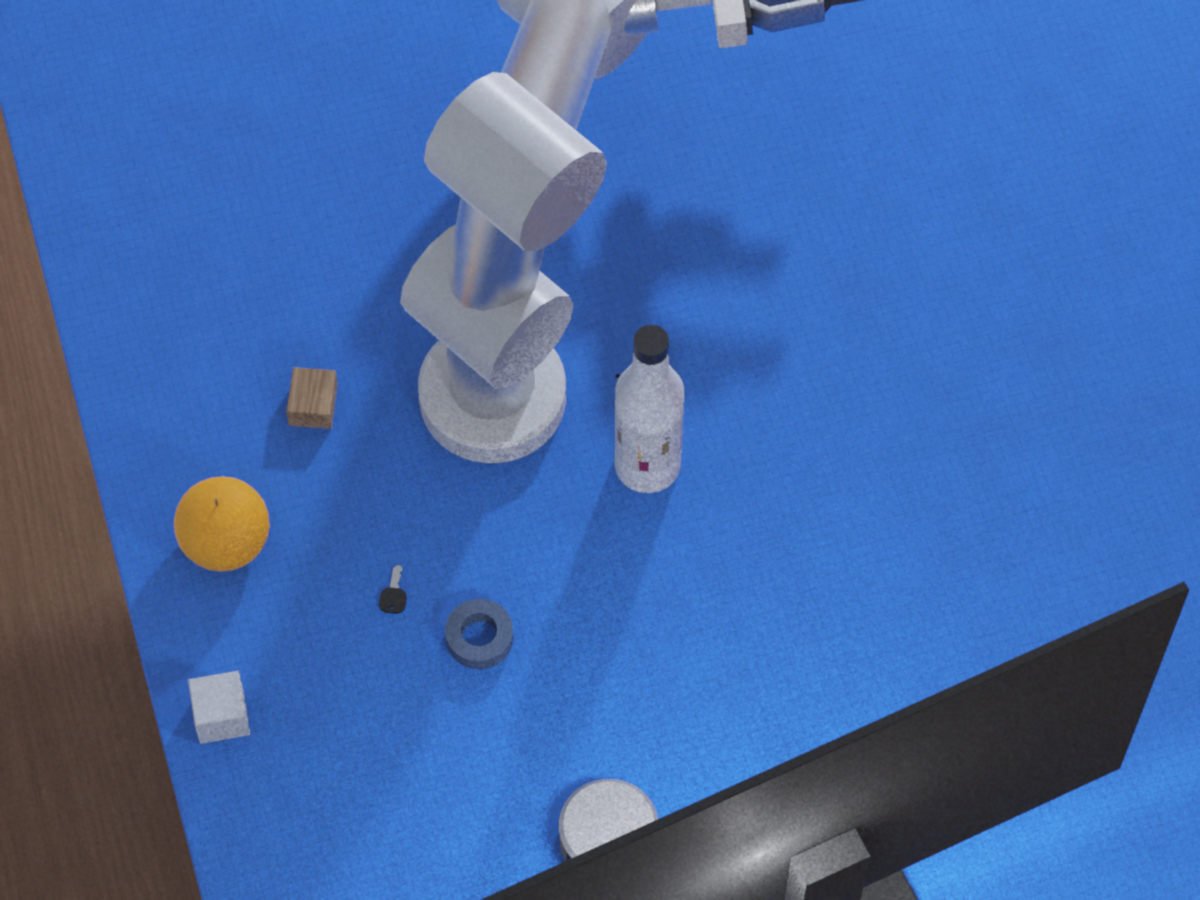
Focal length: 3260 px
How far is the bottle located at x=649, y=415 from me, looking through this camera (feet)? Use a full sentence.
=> In camera coordinates, the bottle located at x=649, y=415 has a depth of 9.2 feet.
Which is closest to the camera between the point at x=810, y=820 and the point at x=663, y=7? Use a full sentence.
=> Between the point at x=810, y=820 and the point at x=663, y=7, the one more in the foreground is the point at x=810, y=820.
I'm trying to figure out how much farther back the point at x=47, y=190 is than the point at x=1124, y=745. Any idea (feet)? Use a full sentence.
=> Relative to the camera, the point at x=47, y=190 is deeper than the point at x=1124, y=745 by 1.4 feet.
